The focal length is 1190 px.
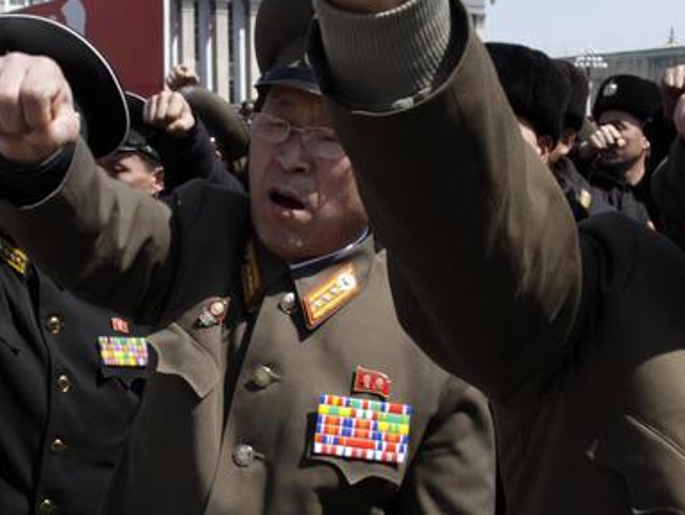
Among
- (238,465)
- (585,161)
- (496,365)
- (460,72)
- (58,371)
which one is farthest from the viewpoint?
(585,161)

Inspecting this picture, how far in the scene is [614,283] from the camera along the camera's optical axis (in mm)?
1471

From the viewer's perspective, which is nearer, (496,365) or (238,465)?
(496,365)

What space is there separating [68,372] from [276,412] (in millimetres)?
1343

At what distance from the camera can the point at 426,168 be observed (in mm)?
1092

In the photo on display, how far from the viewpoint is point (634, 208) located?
6.13 m

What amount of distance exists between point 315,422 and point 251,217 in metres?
0.51

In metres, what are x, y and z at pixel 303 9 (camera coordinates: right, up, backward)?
(-0.09, 0.54, -2.58)

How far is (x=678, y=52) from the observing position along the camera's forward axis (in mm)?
69769

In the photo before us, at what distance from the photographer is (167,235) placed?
8.35ft

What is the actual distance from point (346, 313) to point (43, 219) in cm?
70

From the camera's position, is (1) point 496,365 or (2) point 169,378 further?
(2) point 169,378

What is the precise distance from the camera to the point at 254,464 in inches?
94.5

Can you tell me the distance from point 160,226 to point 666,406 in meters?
1.38

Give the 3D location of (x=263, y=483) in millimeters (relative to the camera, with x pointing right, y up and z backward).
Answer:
(-154, -447, -2395)

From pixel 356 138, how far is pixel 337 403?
1401mm

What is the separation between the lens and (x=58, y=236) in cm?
218

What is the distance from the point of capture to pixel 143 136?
4.78 m

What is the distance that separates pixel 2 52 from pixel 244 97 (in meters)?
68.8

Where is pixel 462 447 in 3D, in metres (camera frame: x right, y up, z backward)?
(0.25, -0.40, -2.50)

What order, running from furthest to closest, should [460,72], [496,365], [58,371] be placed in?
[58,371] → [496,365] → [460,72]

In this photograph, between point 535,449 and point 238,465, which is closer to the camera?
point 535,449

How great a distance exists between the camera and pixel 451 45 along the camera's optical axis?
43.2 inches
